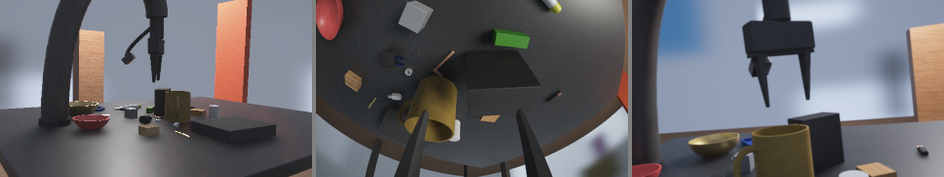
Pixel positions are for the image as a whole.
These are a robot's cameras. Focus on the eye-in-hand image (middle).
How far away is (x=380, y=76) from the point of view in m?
0.224

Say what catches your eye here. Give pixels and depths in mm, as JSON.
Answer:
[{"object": "mug", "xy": [437, 107], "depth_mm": 180}, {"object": "box", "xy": [499, 83], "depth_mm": 136}, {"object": "plug", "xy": [395, 96], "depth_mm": 250}, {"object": "nut", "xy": [408, 73], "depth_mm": 220}, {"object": "block", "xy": [510, 38], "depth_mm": 166}, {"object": "hex key", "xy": [442, 63], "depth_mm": 208}]

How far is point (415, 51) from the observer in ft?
0.640

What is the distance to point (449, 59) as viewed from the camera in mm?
210

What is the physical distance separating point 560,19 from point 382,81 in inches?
14.80

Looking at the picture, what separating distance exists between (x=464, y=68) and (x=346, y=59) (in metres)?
0.283

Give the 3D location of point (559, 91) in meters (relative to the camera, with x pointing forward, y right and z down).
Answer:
(0.266, 0.223, 0.008)

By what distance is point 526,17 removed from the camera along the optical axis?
16.1cm

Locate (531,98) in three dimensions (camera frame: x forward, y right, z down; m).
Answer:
(0.142, 0.072, 0.011)

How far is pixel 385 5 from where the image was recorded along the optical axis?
0.133m

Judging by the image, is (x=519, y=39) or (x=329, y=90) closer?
(x=519, y=39)

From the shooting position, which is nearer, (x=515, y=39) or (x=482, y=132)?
(x=515, y=39)

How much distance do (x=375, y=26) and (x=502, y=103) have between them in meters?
0.237

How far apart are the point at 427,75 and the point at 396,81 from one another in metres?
0.077

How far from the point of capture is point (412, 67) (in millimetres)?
216

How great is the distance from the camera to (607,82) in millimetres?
256

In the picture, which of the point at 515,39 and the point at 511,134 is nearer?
the point at 515,39

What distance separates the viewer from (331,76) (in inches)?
8.13
